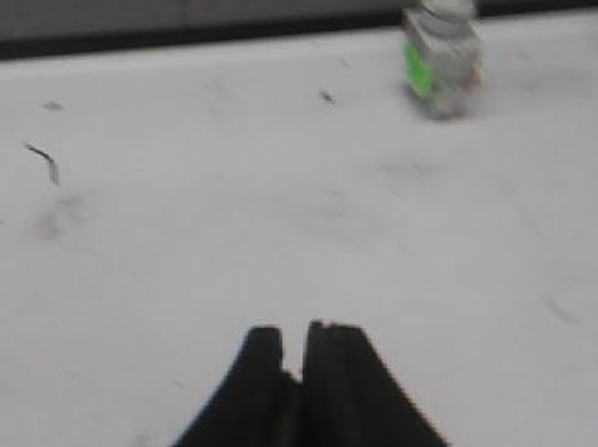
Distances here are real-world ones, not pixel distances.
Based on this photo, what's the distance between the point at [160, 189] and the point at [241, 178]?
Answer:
Looks like 0.040 metres.
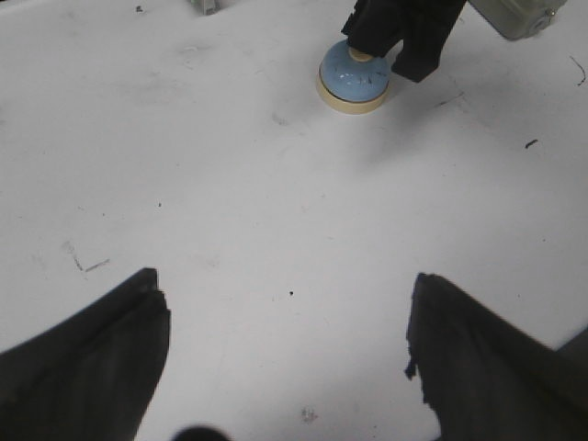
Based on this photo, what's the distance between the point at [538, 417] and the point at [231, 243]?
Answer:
Looks like 0.274 metres.
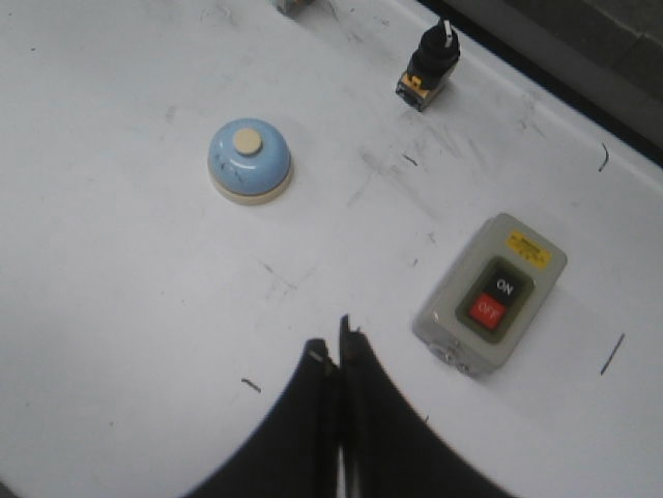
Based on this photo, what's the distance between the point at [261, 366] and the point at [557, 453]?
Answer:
Looks like 0.209 metres.
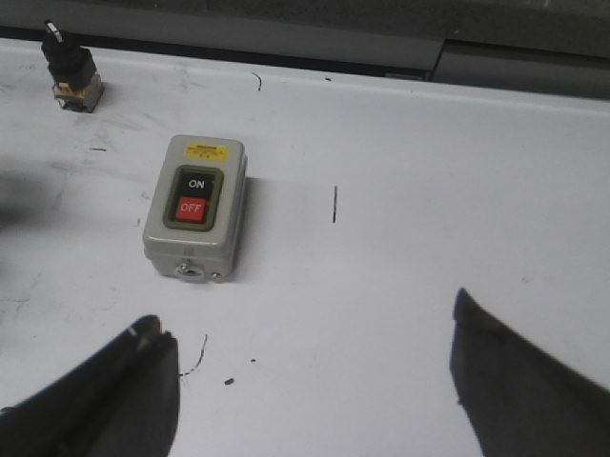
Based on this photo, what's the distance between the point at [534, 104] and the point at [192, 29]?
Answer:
Looks like 0.349 metres.
